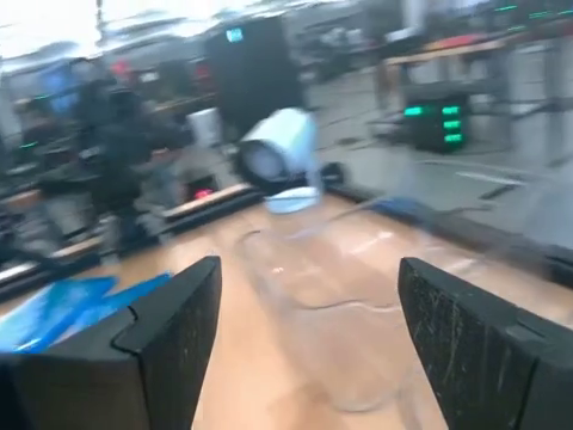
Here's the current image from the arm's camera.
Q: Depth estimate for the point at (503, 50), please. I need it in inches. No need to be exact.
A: Around 123 inches
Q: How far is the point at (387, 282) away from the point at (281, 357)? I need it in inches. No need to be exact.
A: Around 6 inches
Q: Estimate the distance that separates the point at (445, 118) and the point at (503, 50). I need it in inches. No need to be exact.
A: Around 26 inches
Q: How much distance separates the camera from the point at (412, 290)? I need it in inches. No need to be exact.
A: Around 4 inches
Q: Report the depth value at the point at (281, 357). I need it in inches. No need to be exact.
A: Around 14 inches
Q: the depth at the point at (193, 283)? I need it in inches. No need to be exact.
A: Around 3 inches
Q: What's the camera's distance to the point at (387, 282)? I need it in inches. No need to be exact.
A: Around 17 inches
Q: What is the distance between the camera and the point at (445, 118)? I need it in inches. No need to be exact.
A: Around 133 inches
